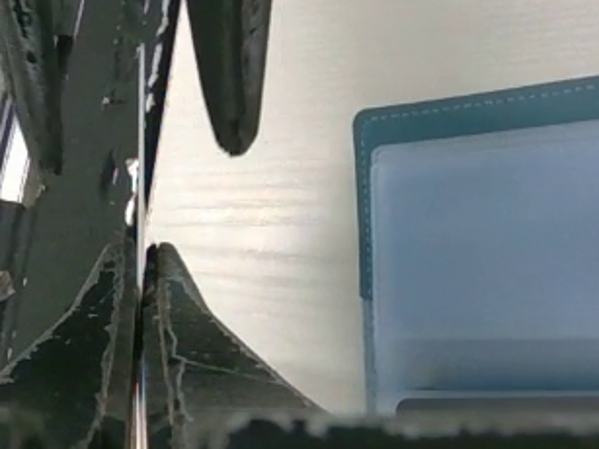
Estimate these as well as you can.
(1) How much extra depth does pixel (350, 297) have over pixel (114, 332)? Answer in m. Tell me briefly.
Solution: Depth difference is 0.154m.
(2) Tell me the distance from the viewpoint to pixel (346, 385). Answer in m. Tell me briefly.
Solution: Close to 0.245m.
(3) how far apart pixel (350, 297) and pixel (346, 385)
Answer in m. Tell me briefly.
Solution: Approximately 0.025m.
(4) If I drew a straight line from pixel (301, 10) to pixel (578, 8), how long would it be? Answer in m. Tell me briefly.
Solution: Somewhere around 0.086m.
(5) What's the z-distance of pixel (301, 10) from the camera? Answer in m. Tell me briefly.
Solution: Its depth is about 0.290m.
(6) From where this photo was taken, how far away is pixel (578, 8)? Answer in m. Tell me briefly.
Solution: 0.260m, roughly.
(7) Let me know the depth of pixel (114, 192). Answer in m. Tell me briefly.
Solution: 0.288m.
